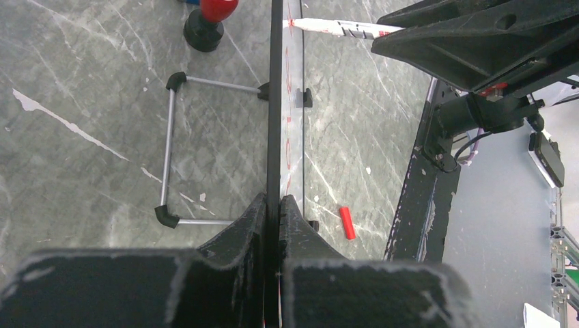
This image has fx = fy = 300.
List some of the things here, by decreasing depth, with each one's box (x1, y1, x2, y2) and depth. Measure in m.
black rectangular device: [528, 133, 565, 188]; 0.764 m
red marker cap: [339, 207, 356, 240]; 0.376 m
red and black object: [184, 0, 238, 53]; 0.311 m
metal rod frame: [160, 76, 261, 226]; 0.292 m

